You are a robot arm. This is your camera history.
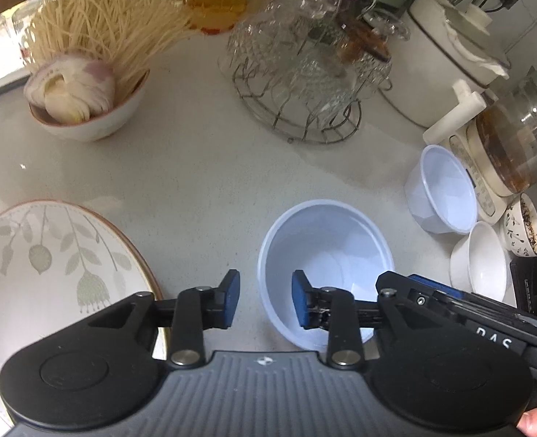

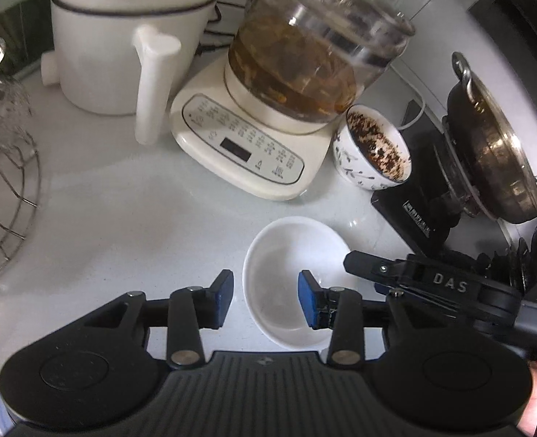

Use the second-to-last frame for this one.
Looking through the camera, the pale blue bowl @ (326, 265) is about 23.1 centimeters away.
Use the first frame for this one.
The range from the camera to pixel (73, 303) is 16.8 centimeters.
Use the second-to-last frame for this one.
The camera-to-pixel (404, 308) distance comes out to 8.8 centimeters.
